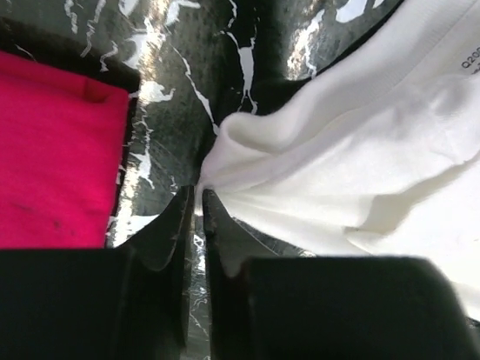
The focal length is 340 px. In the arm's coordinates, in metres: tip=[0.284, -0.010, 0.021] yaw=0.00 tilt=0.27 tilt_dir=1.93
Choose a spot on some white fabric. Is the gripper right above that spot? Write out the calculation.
White fabric: pixel (364, 166)
Where the gripper would land: (201, 179)
Offset right in the image: about 0.064 m
Offset up in the image: about 0.025 m
Image right, in the arm's axes = (cos(yaw), sin(yaw)) = (cos(0.00), sin(0.00)) = (1.000, 0.000)
Image up, in the arm's axes = (-sin(yaw), cos(yaw)) = (0.000, 1.000)
Move = offset right * image right + offset up * image up = 0.064 * (1.000, 0.000) + 0.025 * (0.000, 1.000) = (0.064, 0.025) m
Target = tip + move = (0.284, -0.010) + (0.064, 0.025) = (0.348, 0.015) m
Distance to move = sqrt(0.064^2 + 0.025^2) = 0.069 m
Lined up (within 0.02 m)? 0.069 >= 0.02, so no
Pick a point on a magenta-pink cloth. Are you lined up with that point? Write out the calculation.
Magenta-pink cloth: pixel (24, 134)
Where the gripper would land: (201, 179)
Offset right in the image: about -0.067 m
Offset up in the image: about 0.033 m
Image right, in the arm's axes = (cos(yaw), sin(yaw)) = (cos(0.00), sin(0.00)) = (1.000, 0.000)
Image up, in the arm's axes = (-sin(yaw), cos(yaw)) = (0.000, 1.000)
Move = offset right * image right + offset up * image up = -0.067 * (1.000, 0.000) + 0.033 * (0.000, 1.000) = (-0.067, 0.033) m
Target = tip + move = (0.284, -0.010) + (-0.067, 0.033) = (0.217, 0.023) m
Distance to move = sqrt((-0.067)^2 + 0.033^2) = 0.075 m
Lined up (within 0.02 m)? 0.075 >= 0.02, so no
